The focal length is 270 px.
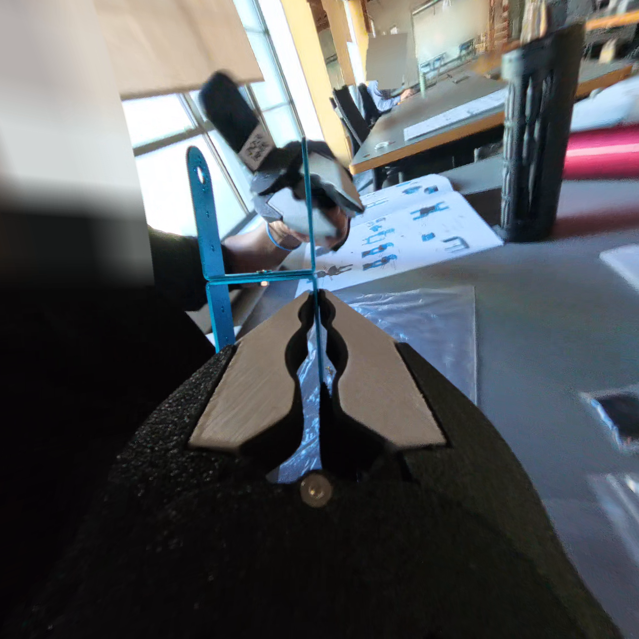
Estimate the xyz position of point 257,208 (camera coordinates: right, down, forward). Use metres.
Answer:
(-0.064, -0.116, 0.280)

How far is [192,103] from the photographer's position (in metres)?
2.39

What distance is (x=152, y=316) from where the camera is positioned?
14.01 inches

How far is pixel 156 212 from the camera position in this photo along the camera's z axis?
2003 mm

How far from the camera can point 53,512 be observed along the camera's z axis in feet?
0.73

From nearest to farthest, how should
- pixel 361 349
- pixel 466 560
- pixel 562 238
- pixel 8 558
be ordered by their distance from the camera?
pixel 466 560 < pixel 361 349 < pixel 8 558 < pixel 562 238

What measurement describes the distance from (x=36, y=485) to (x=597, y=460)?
1.305 feet

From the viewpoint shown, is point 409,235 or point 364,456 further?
point 409,235

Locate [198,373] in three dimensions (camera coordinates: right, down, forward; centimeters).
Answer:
(-3.7, 1.7, 8.3)

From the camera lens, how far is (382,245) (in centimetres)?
43.9

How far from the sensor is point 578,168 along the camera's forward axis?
0.35 m

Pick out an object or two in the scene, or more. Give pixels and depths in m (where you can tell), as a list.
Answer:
- open instruction booklet (415, 224): 0.445 m
- black mesh cylinder (532, 138)

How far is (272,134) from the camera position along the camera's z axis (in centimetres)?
359.8

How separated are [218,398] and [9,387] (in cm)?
26.2

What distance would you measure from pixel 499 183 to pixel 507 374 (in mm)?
398

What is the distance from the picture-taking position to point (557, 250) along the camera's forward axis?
28.9 centimetres

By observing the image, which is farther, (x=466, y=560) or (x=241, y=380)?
(x=241, y=380)

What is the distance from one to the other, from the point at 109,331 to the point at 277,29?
5.14m
